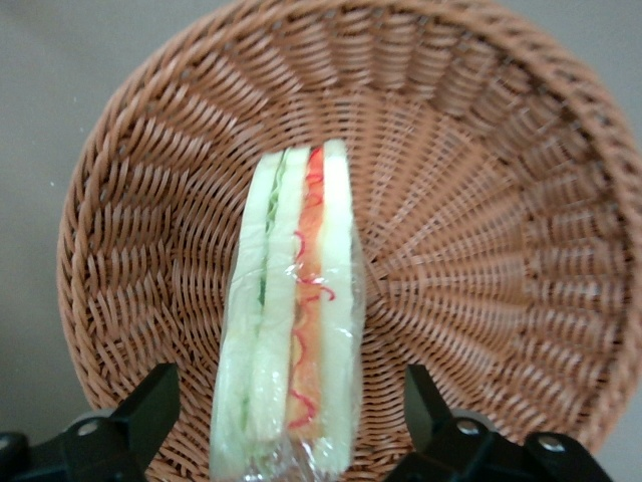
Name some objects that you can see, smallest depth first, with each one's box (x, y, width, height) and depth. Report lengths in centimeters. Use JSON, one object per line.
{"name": "wrapped sandwich", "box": [210, 141, 154, 339], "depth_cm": 12.9}
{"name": "brown wicker basket", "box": [58, 0, 584, 481], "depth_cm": 21.8}

